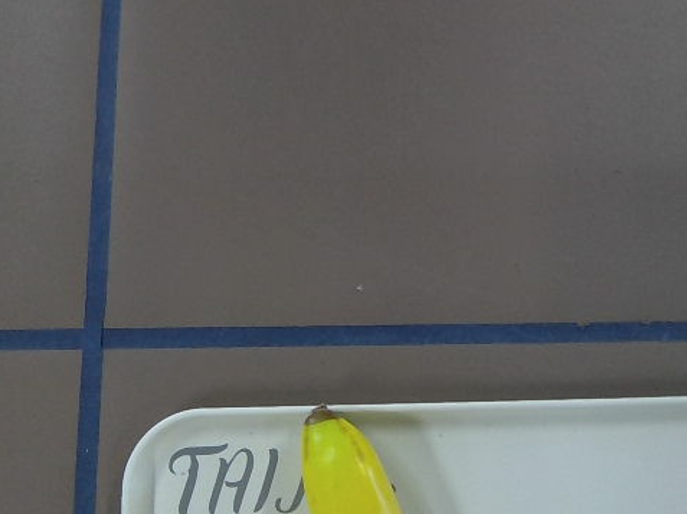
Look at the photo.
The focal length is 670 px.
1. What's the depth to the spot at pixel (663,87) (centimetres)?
34.7
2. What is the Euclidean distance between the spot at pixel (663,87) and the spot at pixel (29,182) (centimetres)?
32.6
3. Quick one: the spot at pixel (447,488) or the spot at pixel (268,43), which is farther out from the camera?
spot at pixel (268,43)
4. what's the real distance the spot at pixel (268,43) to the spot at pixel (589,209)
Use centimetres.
18.5
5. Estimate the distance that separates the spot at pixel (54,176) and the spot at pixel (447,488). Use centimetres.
24.4
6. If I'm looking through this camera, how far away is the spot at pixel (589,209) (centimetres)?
33.4
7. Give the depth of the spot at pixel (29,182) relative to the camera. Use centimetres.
33.9
